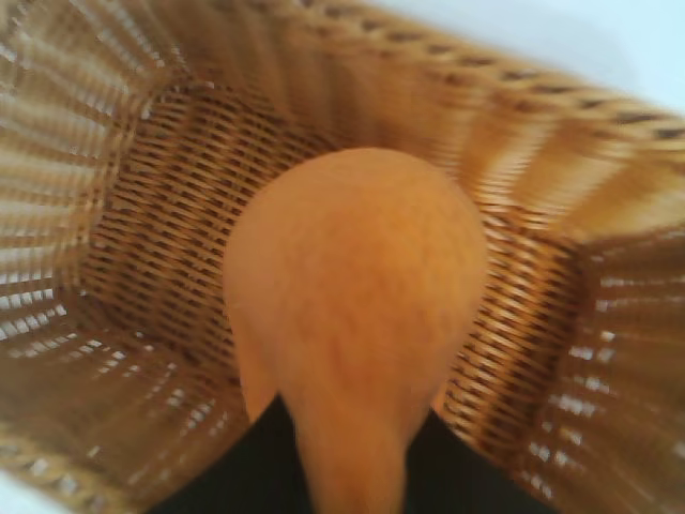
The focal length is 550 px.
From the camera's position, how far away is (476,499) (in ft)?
0.219

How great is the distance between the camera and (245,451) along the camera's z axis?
3.08 inches

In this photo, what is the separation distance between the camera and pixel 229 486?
0.225ft

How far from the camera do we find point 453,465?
76mm

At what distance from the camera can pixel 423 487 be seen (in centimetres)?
7.0

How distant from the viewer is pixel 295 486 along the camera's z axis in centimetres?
6.9

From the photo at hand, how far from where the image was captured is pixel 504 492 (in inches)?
2.72

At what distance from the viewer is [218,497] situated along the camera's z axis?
0.217 ft
